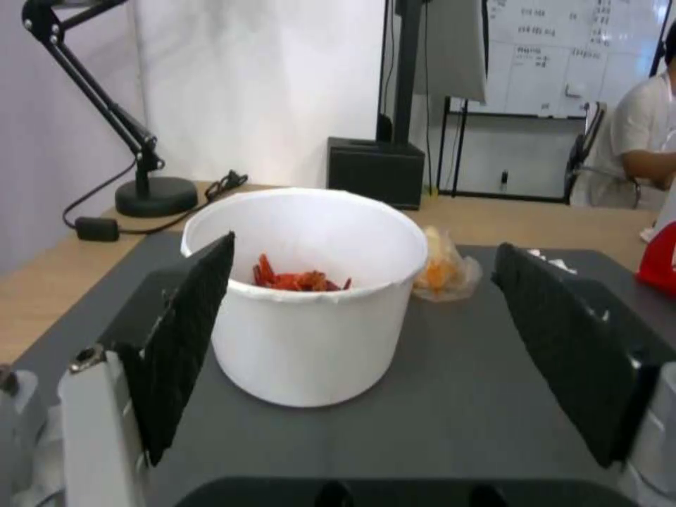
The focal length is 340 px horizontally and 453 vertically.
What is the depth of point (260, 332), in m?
0.254
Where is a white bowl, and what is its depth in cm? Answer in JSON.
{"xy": [299, 349], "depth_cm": 25.6}
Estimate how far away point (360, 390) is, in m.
0.297
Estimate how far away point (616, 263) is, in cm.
57.4
